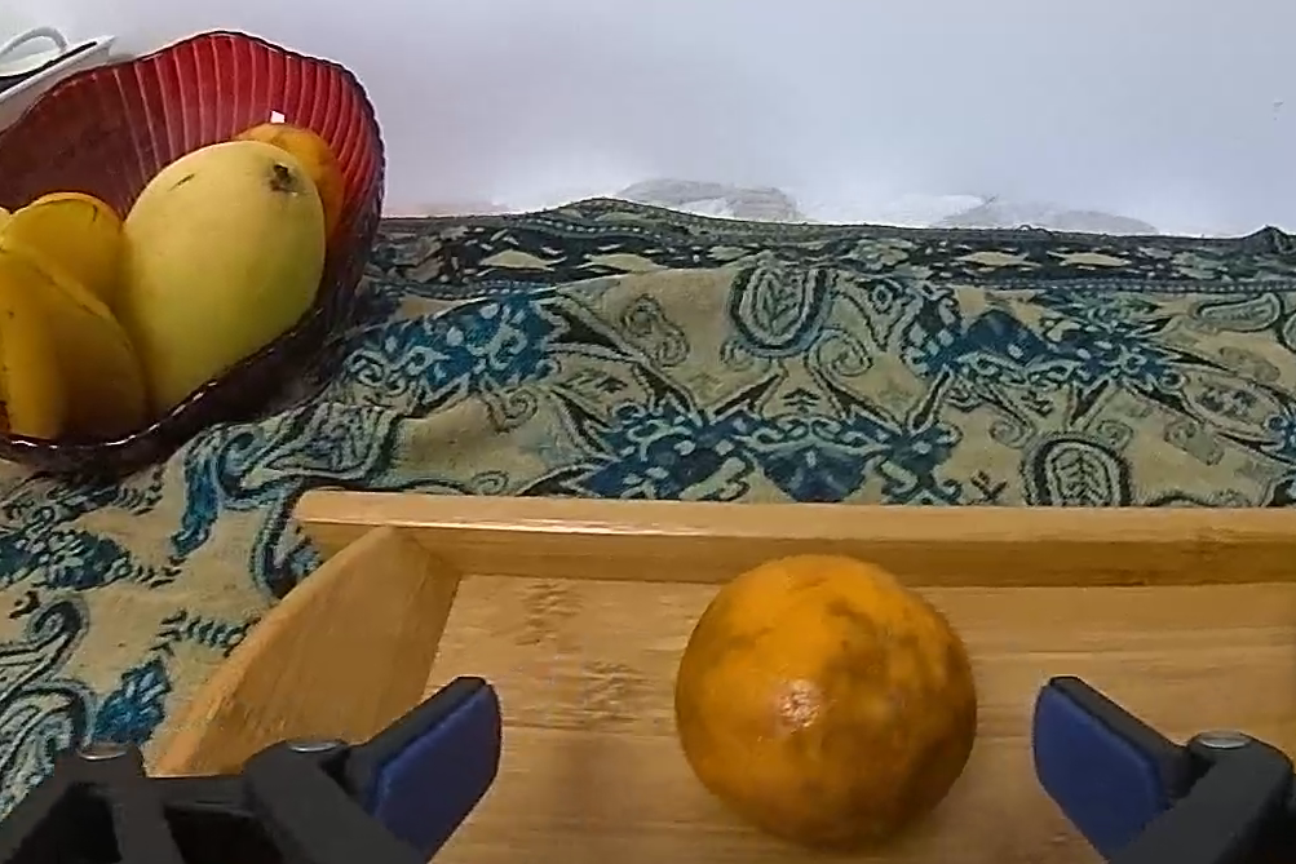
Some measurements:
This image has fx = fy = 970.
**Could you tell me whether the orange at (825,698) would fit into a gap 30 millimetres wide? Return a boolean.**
False

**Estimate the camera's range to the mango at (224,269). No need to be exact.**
Roughly 273 millimetres

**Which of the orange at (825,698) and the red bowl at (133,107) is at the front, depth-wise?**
The orange

